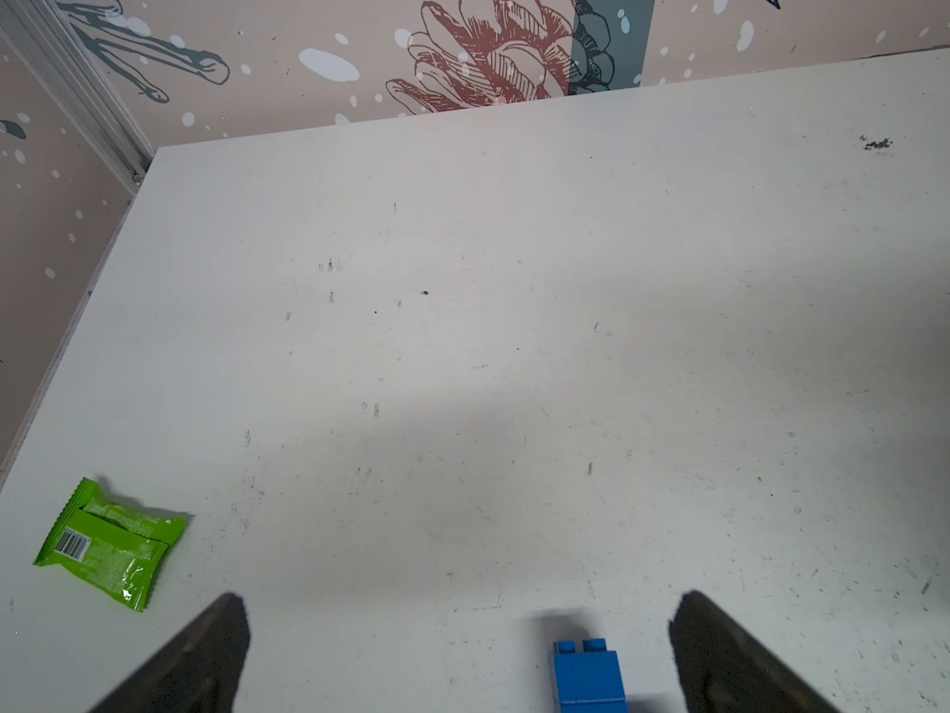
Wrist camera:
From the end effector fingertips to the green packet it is 29.7 centimetres.
